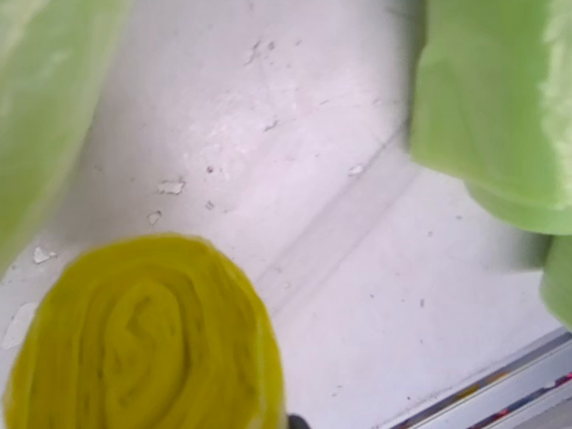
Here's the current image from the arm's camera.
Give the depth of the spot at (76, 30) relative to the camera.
6.0 centimeters.
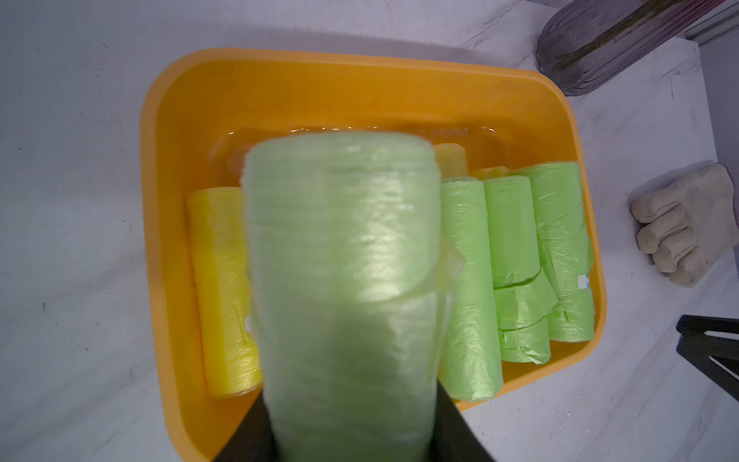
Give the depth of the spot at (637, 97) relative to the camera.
39.7 centimeters.
